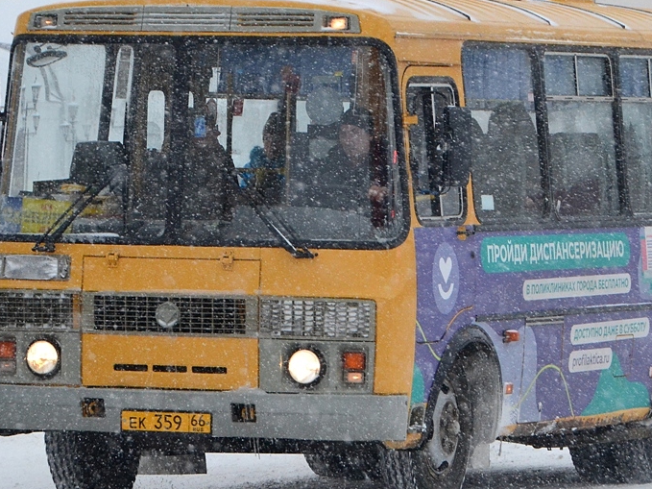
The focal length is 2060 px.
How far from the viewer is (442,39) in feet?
35.1

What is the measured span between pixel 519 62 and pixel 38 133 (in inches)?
111

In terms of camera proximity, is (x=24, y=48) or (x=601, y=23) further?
(x=601, y=23)

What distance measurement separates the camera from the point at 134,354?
33.1 ft

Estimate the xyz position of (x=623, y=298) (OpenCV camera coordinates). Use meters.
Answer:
(1.82, 0.33, 12.55)

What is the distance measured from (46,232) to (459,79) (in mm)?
2337

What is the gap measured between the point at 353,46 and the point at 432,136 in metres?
0.60

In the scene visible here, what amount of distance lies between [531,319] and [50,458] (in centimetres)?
278

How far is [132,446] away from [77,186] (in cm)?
134

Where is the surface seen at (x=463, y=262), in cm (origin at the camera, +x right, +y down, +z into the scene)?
(72, 10, 1073)

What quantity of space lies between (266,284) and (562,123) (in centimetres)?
275

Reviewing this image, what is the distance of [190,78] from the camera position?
10254 mm

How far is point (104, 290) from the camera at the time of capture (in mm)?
10117

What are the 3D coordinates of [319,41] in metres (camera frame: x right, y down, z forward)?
(-0.03, -1.00, 10.18)

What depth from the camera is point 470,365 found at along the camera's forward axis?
35.9ft

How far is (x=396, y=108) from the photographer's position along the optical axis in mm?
10149

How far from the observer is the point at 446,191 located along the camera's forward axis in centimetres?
1035

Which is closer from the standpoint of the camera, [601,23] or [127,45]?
[127,45]

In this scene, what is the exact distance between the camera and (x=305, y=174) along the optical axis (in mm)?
10052

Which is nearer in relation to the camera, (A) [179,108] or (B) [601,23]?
(A) [179,108]

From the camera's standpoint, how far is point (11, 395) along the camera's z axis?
10236 millimetres
